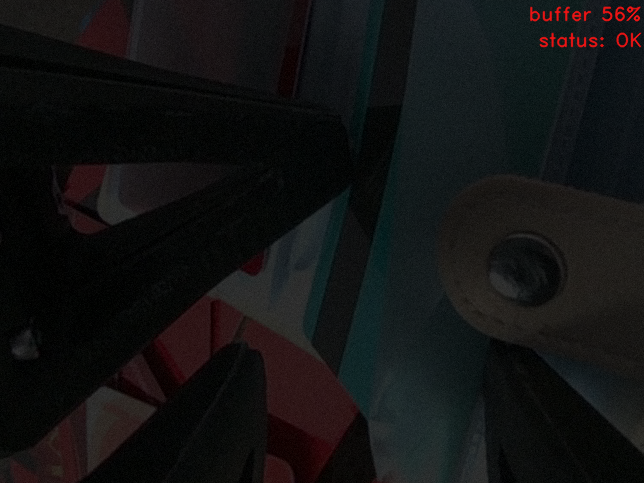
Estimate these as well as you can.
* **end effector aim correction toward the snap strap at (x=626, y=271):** Right 29 mm, up 24 mm.
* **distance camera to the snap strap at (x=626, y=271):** 78 mm.
